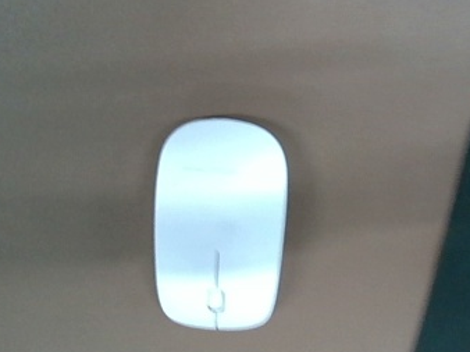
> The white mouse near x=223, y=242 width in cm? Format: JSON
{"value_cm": 6.1}
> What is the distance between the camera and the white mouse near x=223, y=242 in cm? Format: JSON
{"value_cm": 25.1}
